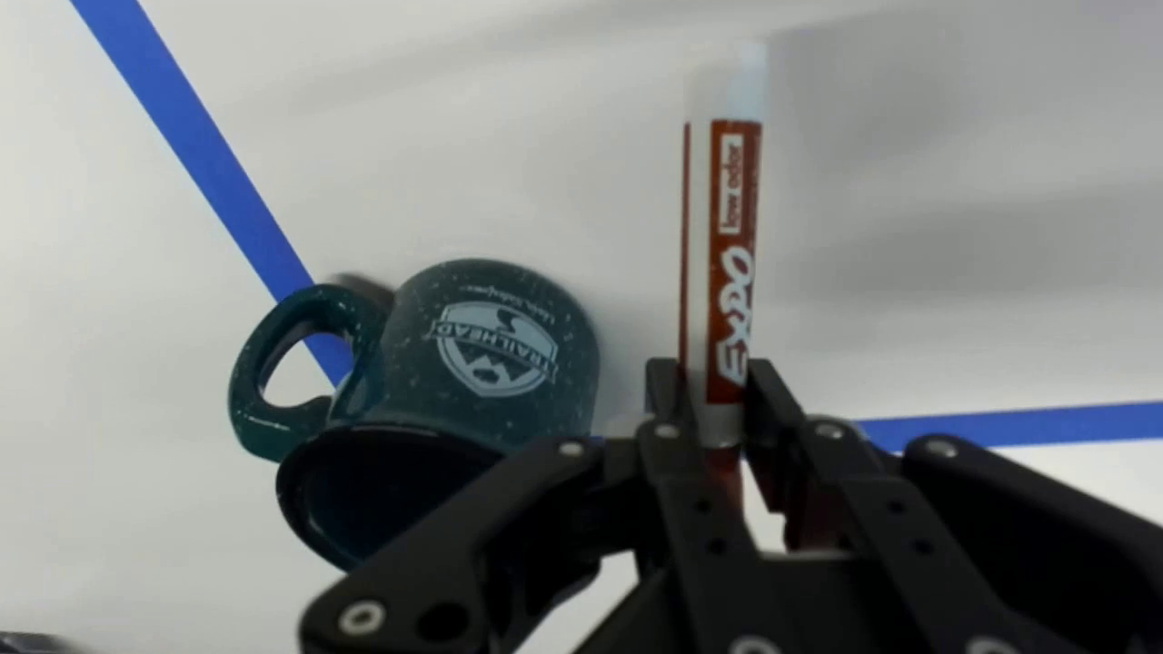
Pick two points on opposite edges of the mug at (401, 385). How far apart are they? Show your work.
True size: about 12.2 cm
Opposite edges: (270, 460), (567, 292)
Size in pixels = sqrt((567 - 270)^2 + (460 - 292)^2) = 341 px
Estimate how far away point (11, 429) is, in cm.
39.7
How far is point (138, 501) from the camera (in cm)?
43.7
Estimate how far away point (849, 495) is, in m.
0.100
